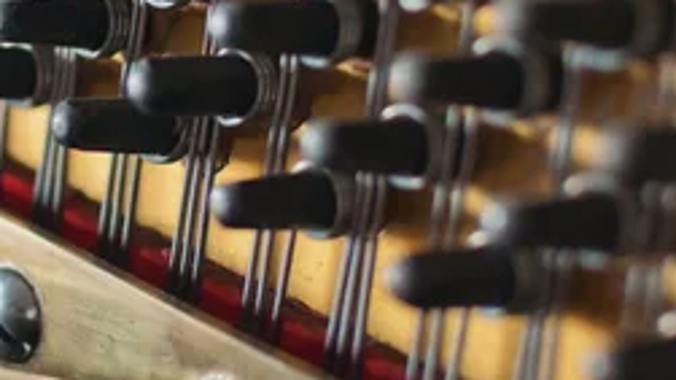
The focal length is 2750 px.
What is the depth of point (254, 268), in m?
0.359
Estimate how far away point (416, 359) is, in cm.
34.2
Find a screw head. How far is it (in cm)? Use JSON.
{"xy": [9, 316], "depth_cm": 37.3}
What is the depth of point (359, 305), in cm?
34.8
